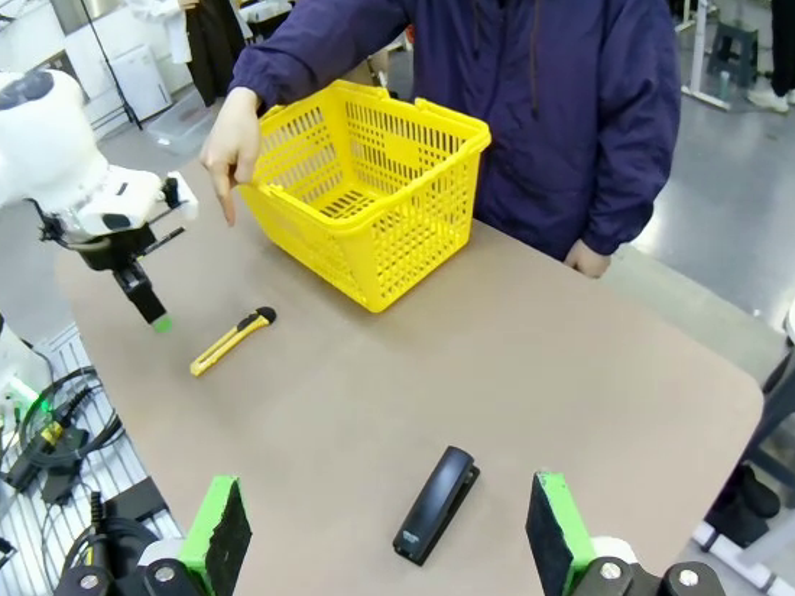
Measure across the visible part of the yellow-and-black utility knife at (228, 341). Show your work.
Physical size ≈ 14.5 cm
Endpoints: (190, 370), (273, 309)
Apparent size = √((273 − 190)² + (370 − 309)²) = 103 px
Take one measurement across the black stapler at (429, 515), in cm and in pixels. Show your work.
Physical size ≈ 11.8 cm
Endpoints: (404, 558), (467, 452)
Apparent size = √((467 − 404)² + (558 − 452)²) = 123 px
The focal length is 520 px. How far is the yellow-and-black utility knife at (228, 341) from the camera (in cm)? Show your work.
Depth = focal length × physical size / apparent size = 520 × 14.5 / 103 = 73.2 cm
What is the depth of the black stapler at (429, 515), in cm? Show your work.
Depth = focal length × physical size / apparent size = 520 × 11.8 / 123 = 49.9 cm
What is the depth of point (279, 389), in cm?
65.2
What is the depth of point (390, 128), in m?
0.75
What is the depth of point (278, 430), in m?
0.61
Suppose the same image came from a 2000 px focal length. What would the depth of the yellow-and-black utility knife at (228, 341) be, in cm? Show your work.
Depth = focal length × physical size / apparent size = 2000 × 14.5 / 103 = 281.6 cm
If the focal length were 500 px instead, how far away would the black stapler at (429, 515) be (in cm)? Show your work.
Depth = focal length × physical size / apparent size = 500 × 11.8 / 123 = 48.0 cm
